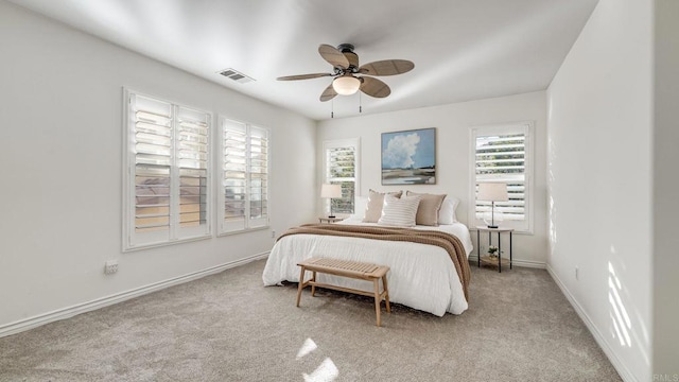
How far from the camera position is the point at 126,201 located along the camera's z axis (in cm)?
310

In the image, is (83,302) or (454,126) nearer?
(83,302)

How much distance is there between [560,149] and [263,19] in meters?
3.40

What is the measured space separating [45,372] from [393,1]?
11.4 feet

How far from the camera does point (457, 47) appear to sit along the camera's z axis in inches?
120

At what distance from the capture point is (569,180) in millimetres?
3027

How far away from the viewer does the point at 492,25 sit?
2.66 meters

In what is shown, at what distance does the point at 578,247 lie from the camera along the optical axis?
8.92 feet

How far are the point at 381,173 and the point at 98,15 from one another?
4.27 m

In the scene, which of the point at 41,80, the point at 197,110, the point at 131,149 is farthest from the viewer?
the point at 197,110

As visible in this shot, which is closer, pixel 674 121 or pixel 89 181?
pixel 674 121

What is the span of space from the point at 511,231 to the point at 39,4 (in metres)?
5.60

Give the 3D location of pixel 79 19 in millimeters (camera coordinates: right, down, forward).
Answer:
(-2251, -1481, 2605)

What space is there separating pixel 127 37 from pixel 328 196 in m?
3.55

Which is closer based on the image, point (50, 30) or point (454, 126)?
point (50, 30)

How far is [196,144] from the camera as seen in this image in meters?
3.82

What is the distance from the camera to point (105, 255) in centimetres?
296

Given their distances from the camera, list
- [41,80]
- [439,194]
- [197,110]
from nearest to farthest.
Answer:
[41,80]
[197,110]
[439,194]

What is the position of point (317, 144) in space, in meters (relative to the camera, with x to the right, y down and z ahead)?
(-0.45, -0.96, 6.27)

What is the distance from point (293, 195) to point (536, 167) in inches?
155

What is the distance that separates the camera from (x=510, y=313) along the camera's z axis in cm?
276

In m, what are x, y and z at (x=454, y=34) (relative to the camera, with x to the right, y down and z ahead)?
(1.07, -1.46, 2.81)

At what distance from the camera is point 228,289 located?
11.3 feet
